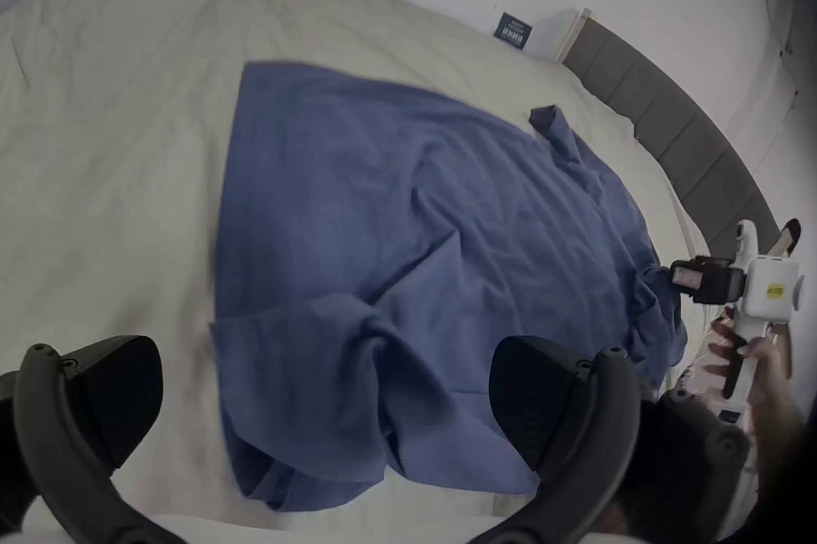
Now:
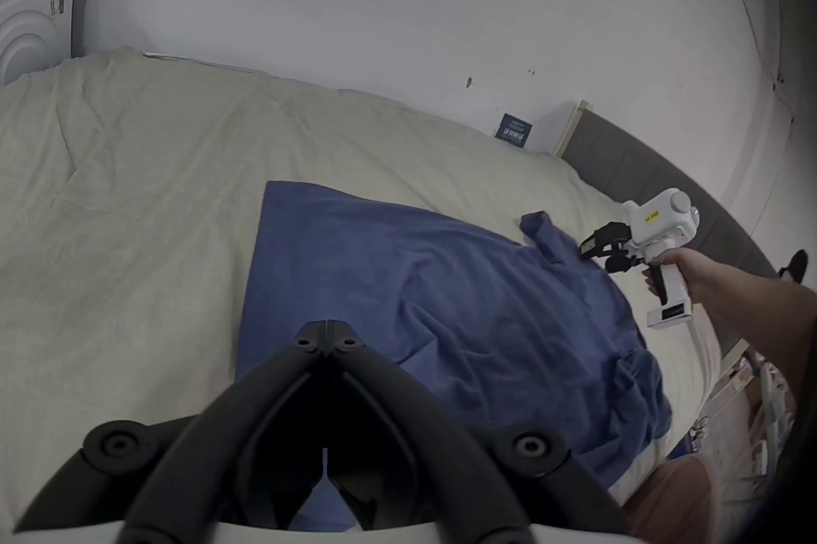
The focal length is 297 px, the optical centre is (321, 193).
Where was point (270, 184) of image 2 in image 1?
[248, 65]
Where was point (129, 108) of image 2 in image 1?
[89, 20]
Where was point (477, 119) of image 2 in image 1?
[473, 16]
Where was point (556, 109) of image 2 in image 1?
[558, 14]
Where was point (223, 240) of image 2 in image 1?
[194, 128]
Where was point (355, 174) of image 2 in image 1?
[347, 55]
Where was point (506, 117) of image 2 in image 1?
[505, 16]
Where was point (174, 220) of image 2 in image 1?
[136, 115]
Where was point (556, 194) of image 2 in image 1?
[561, 97]
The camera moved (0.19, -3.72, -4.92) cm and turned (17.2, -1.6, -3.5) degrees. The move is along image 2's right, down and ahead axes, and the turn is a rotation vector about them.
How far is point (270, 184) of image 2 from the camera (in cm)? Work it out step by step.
In image 1: (248, 65)
Lens distortion: too large to triangulate
Depth ~ 38.2 cm
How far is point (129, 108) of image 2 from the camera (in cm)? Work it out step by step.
In image 1: (89, 20)
Lens distortion: too large to triangulate
Depth ~ 48.2 cm
